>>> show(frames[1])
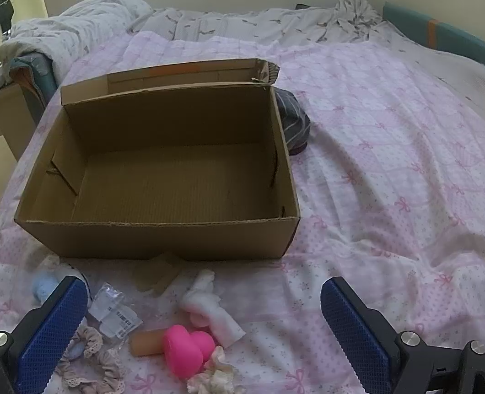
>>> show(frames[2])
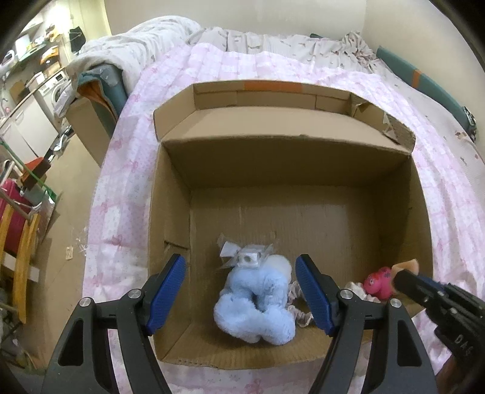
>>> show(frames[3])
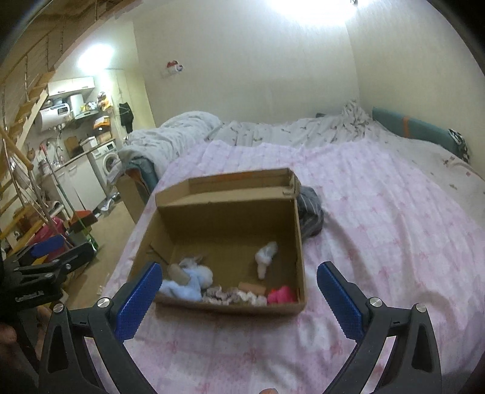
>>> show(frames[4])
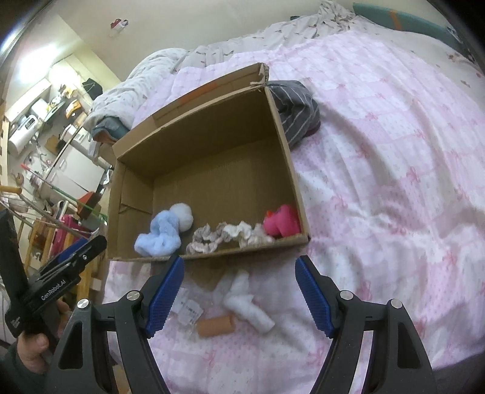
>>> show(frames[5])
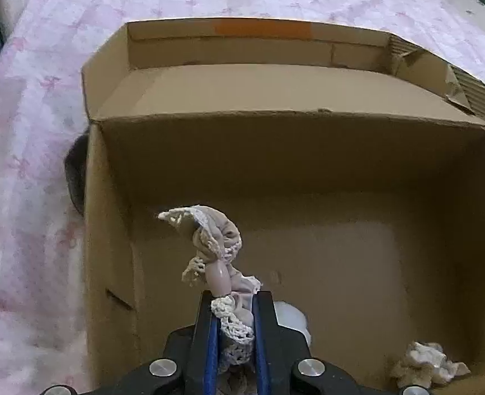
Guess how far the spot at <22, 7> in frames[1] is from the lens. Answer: The camera is 200.3 cm from the spot at <22, 7> in frames[1].
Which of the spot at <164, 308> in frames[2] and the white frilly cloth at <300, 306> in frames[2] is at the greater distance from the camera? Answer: Farther: the white frilly cloth at <300, 306> in frames[2]
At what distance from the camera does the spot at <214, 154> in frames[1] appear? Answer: 39.2 cm from the camera.
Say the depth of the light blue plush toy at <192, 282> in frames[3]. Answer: 29.2 cm or so.
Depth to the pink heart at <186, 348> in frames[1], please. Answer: Roughly 18.7 cm from the viewpoint.
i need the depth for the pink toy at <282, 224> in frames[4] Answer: About 20.5 cm from the camera.
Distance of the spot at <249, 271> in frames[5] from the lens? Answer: That's 24.4 cm.
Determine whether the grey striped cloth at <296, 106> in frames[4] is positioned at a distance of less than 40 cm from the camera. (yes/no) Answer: Yes
